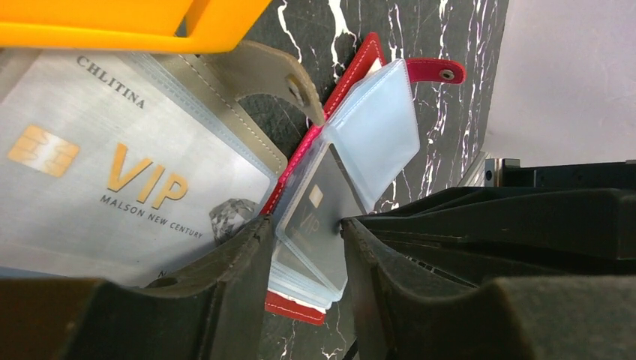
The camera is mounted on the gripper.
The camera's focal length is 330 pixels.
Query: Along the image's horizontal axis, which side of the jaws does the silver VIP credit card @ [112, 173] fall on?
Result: left
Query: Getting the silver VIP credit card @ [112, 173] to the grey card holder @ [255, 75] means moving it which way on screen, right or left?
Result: right
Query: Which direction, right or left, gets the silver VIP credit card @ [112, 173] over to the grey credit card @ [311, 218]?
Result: right
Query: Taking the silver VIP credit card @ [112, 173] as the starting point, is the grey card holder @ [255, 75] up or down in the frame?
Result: up
